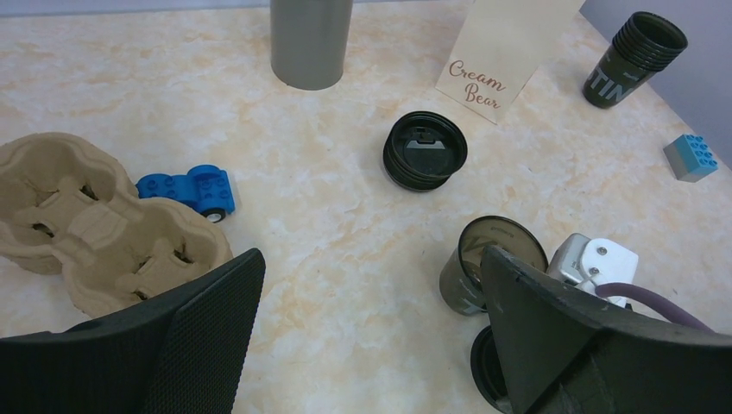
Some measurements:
distance camera to point [158, 148] - 43.4 centimetres
depth difference (point [35, 98] farther than point [35, 235]) - 13.8 centimetres
point [109, 144] depth - 42.5 centimetres
point [522, 218] depth - 48.5 centimetres
